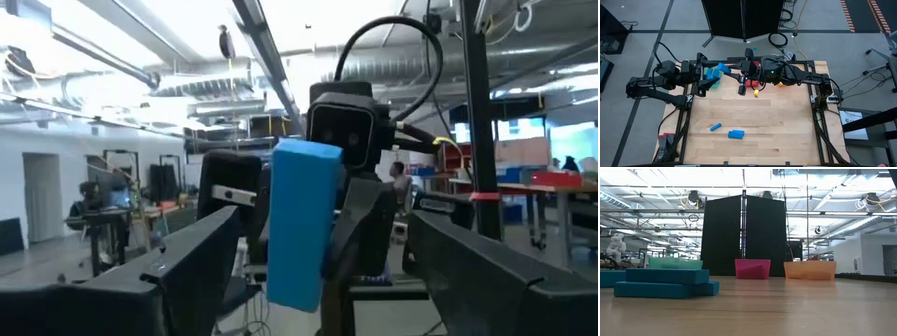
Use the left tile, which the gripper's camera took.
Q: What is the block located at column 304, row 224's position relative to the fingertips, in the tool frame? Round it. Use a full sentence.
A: To bring the fingertips to the block located at column 304, row 224, the gripper must move 1 centimeter left, 0 centimeters down and 1 centimeter forward.
